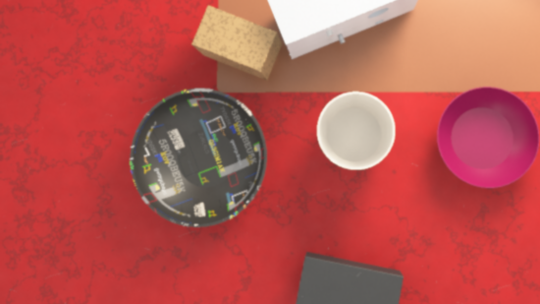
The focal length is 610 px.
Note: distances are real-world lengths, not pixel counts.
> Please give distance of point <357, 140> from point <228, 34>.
24.4 centimeters.
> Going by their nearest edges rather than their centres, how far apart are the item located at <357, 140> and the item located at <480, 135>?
6.7 centimeters.
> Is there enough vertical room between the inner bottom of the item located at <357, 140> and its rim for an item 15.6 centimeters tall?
No.
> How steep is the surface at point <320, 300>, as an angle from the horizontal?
0°.
